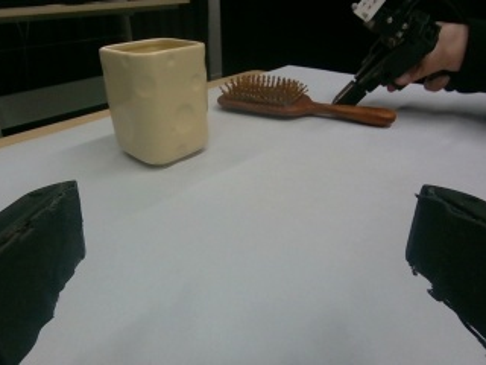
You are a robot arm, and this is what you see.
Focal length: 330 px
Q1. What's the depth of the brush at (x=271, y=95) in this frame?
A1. approximately 17.6 in

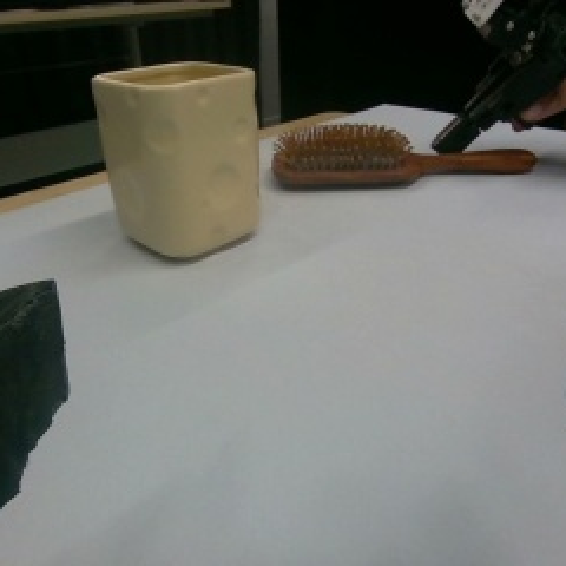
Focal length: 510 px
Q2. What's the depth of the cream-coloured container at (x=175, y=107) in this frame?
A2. approximately 11.2 in

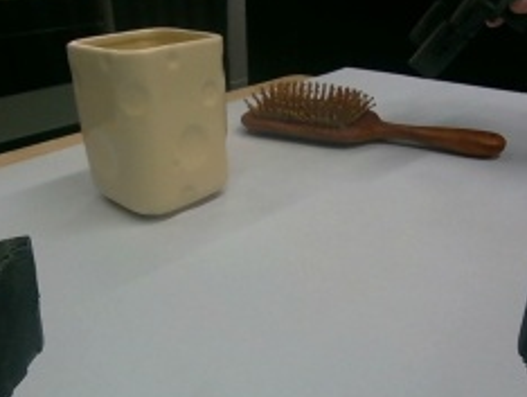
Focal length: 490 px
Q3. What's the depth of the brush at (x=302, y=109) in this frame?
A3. approximately 17.8 in

